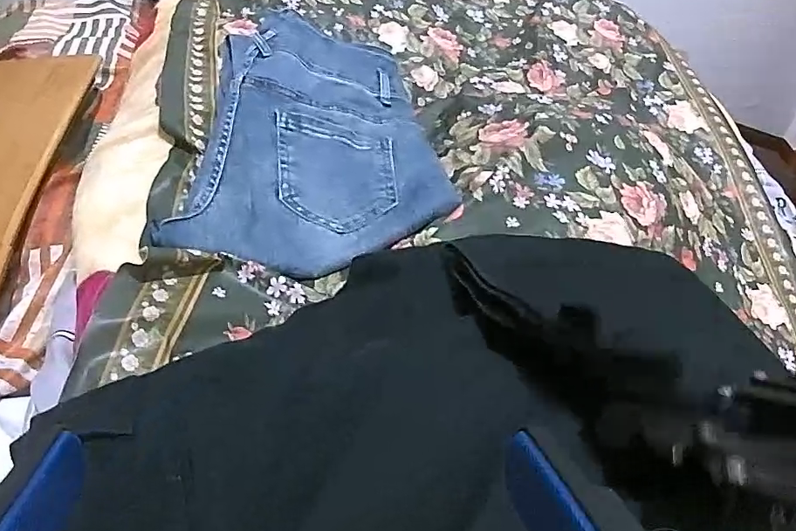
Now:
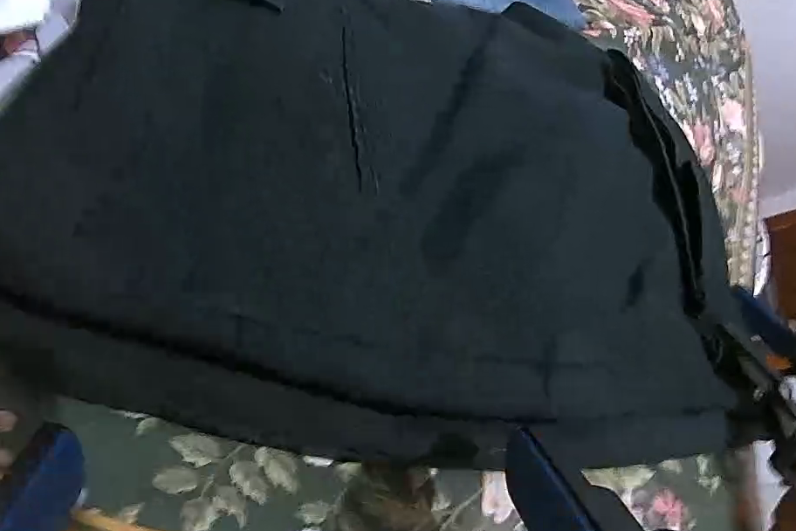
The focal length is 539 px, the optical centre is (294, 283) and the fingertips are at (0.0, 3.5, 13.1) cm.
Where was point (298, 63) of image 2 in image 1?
[146, 479]
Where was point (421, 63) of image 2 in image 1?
[249, 412]
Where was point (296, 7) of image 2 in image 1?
[142, 421]
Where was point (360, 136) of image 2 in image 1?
[201, 519]
